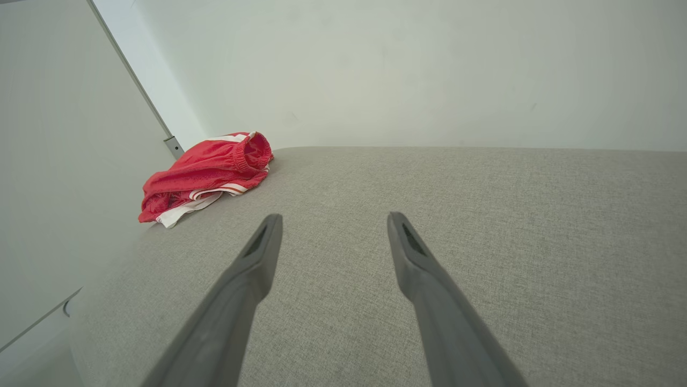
<question>The surface at (146,217) or the surface at (611,163), which one's closer?</question>
<answer>the surface at (611,163)</answer>
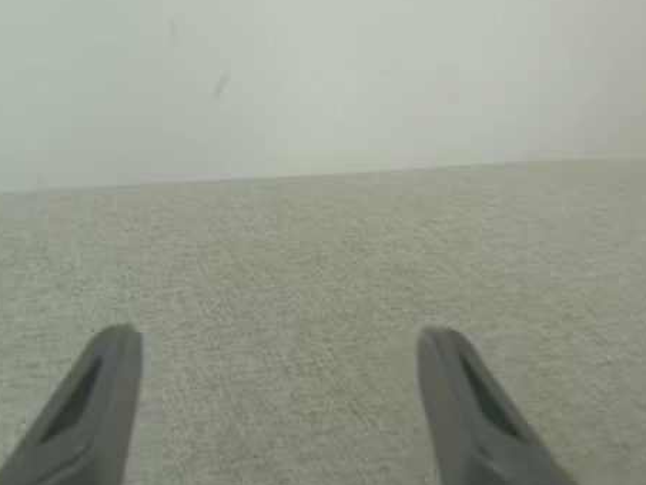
<question>The surface at (332,333) or the surface at (464,381), which one's closer?</question>
<answer>the surface at (464,381)</answer>
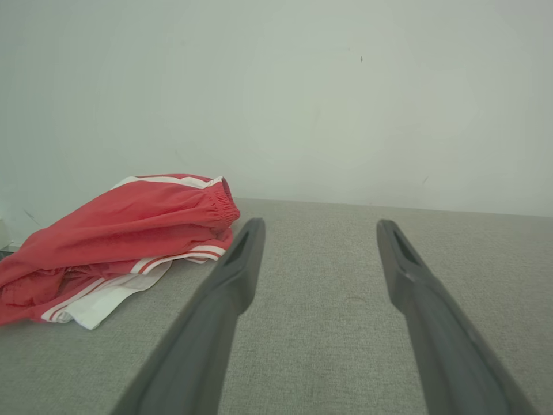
<question>The surface at (257,49) or the surface at (546,229), which one's closer?</question>
<answer>the surface at (546,229)</answer>
